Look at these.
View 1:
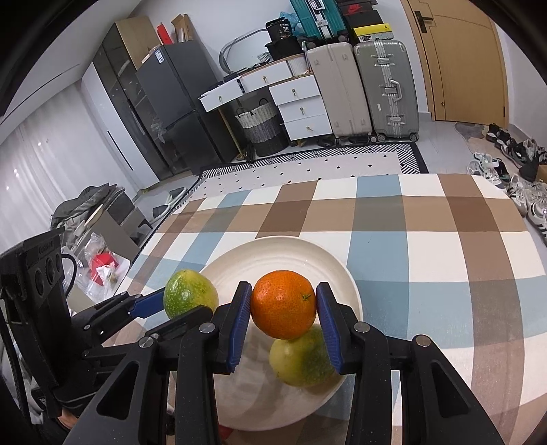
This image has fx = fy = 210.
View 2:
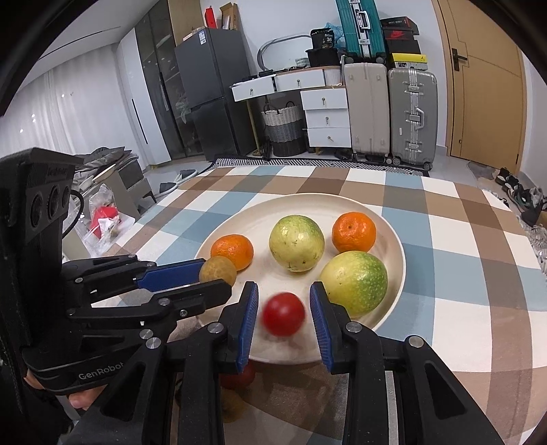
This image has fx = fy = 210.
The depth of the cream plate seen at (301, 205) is 28.7 centimetres.
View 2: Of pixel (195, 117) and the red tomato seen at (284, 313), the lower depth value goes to the red tomato seen at (284, 313).
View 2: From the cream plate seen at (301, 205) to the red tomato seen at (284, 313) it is 17.9 centimetres.
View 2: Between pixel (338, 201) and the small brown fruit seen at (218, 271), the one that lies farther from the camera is pixel (338, 201).
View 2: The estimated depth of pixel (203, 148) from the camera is 231.2 centimetres.
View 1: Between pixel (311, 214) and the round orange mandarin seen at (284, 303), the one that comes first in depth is the round orange mandarin seen at (284, 303).
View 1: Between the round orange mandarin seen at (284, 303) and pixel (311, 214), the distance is 21.7 centimetres.
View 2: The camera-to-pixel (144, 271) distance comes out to 11.9 centimetres.
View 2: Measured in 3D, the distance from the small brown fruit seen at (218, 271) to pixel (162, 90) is 318.9 centimetres.
